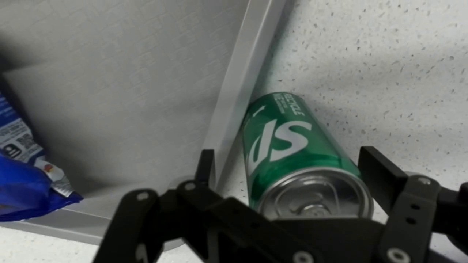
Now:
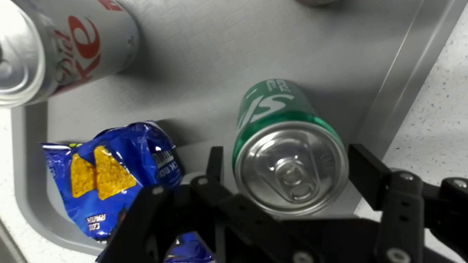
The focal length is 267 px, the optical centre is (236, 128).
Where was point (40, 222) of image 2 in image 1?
out of view
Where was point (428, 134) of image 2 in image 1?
[313, 64]
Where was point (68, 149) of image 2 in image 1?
out of view
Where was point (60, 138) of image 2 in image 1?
out of view
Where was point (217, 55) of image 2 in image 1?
out of view
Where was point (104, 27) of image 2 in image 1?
out of view
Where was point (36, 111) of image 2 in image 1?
out of view
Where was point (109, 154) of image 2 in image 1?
out of view
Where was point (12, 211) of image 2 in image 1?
out of view
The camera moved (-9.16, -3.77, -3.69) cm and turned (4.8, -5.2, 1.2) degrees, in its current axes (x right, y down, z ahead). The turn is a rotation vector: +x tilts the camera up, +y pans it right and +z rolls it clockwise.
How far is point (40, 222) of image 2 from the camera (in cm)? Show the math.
Match in image 1: out of view, so can't triangulate
Estimated depth ≈ 26.4 cm
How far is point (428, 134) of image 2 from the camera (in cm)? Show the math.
Match in image 1: (313, 64)
Lens distortion: small
With the camera's turn undone = (313, 64) rotated by (-4.8, 5.2, -1.2) degrees = (337, 84)
Parallax in x = 337 - 428 = -91 px
Pixels from centre = 337 - 236 = 101 px
Depth = (focal length × move right - pixels from centre × move ahead) / parallax = (267 × (-9.16) - 101 × (-3.69)) / (-91) = (-2445.72 - (-372.69)) / (-91) = -2073.03 / (-91) = 22.8 cm
